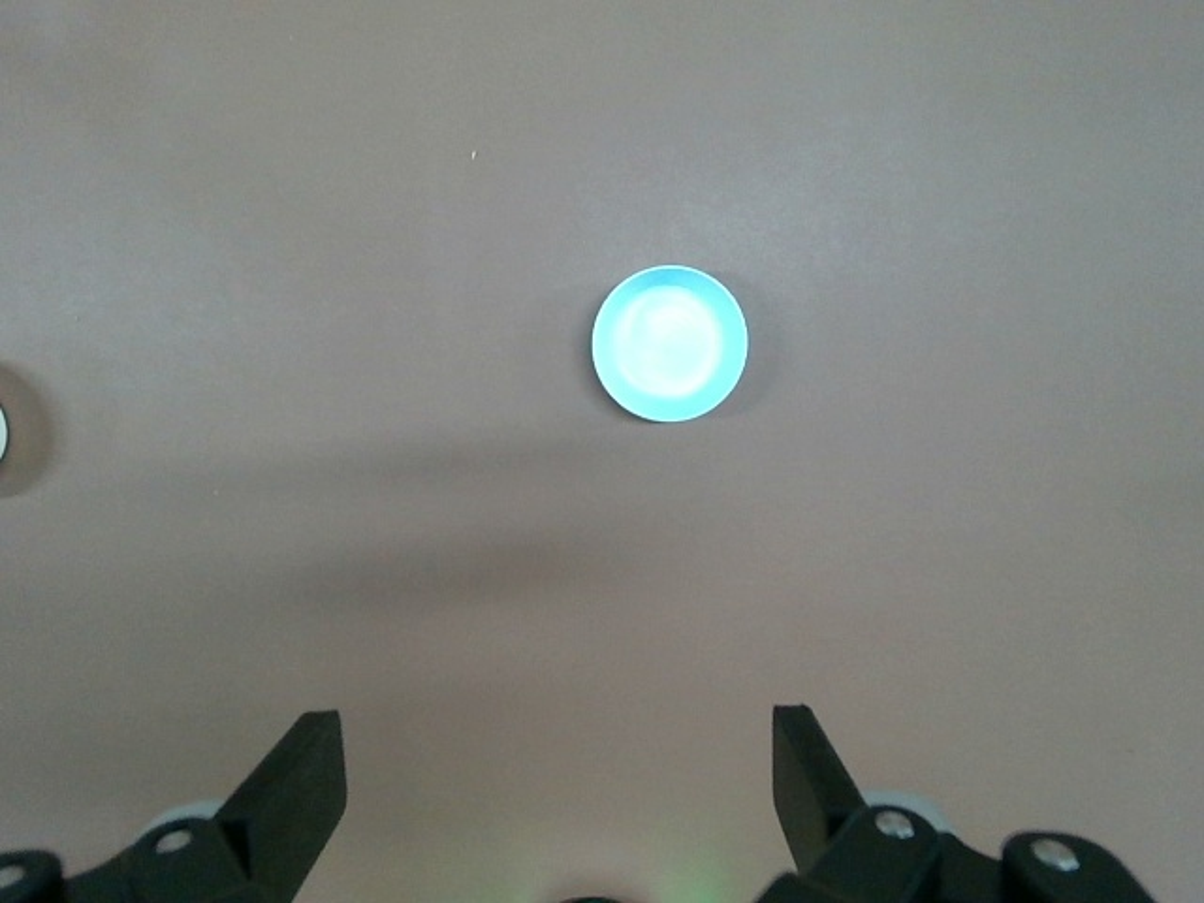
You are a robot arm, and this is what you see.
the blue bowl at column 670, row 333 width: 121 mm
